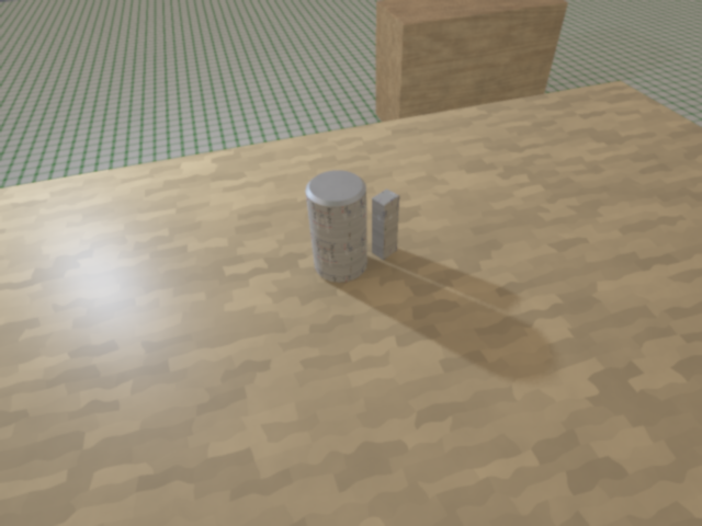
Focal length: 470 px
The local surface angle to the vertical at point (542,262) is 90 deg.
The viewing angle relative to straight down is 46 deg.
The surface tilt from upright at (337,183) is 90 deg.
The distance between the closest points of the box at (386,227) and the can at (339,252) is 1.2 centimetres.
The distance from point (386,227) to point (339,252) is 7.1 centimetres.
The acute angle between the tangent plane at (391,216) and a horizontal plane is 90 deg.
